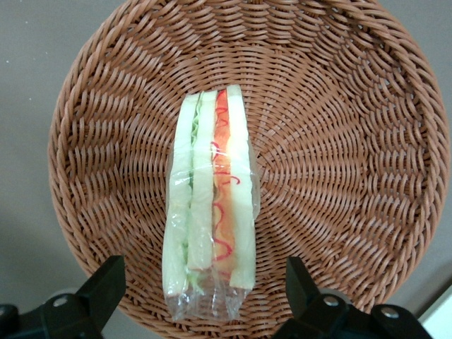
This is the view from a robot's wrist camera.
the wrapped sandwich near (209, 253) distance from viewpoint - 140 millimeters
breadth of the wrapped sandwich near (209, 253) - 54 millimeters
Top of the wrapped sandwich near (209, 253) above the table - 132 millimeters
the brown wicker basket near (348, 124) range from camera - 235 millimeters
